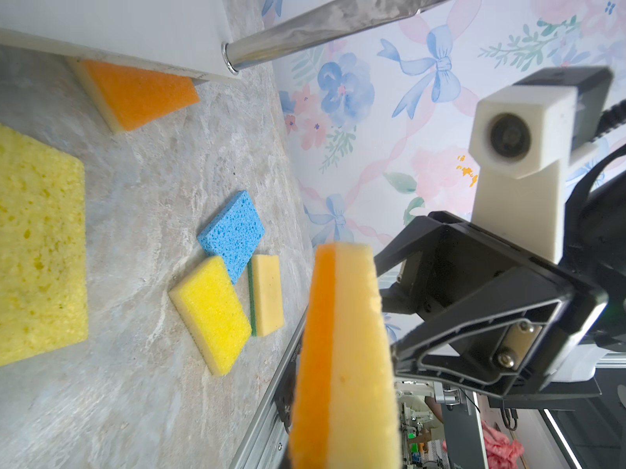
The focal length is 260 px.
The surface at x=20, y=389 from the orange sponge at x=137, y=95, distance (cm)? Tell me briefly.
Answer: Estimated: 22.4 centimetres.
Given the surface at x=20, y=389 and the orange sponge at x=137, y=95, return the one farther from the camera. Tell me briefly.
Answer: The orange sponge at x=137, y=95 is more distant.
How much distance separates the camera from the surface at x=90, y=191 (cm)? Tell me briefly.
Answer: Somewhere near 22.1 centimetres.
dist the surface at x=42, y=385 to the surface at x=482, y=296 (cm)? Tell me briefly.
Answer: Looks like 26.8 centimetres.
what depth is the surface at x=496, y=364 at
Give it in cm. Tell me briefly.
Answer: It's 13.2 centimetres away.
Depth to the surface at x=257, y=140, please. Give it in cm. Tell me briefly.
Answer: The depth is 49.3 centimetres.
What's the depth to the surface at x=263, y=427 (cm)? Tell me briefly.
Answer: It's 39.1 centimetres away.
